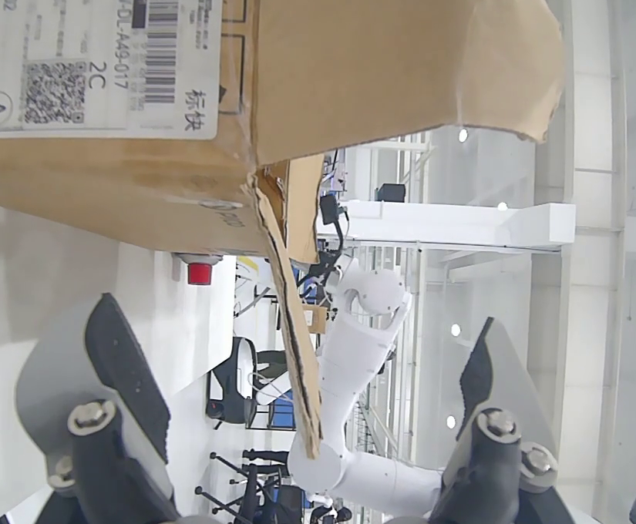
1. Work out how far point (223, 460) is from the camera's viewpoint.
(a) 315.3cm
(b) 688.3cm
a
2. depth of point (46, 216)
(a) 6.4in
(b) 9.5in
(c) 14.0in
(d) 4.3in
b
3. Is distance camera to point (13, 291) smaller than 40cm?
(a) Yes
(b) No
a
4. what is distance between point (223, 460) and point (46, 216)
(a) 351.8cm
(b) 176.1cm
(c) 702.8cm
a
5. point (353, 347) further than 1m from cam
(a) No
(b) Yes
a
